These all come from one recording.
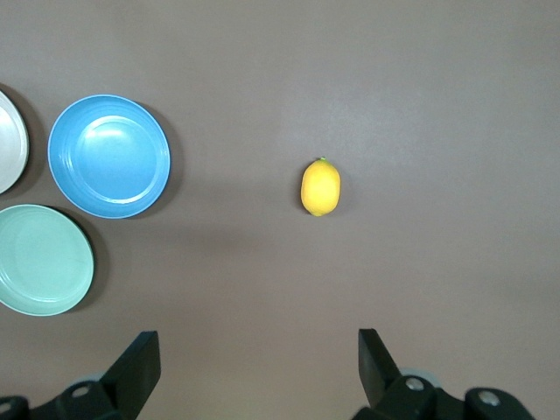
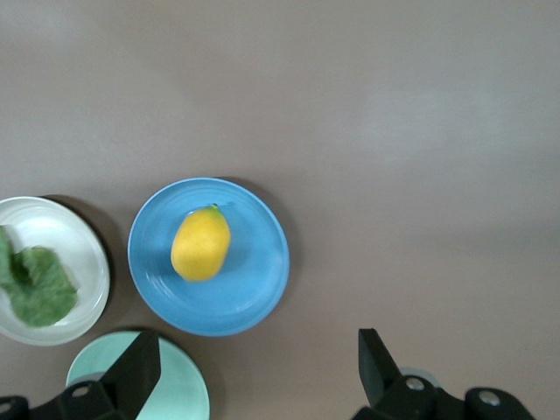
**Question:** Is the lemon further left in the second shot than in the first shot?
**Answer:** Yes

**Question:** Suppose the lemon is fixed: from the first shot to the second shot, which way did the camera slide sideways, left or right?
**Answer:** Right

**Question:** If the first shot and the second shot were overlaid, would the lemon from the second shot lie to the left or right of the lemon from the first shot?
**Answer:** Left

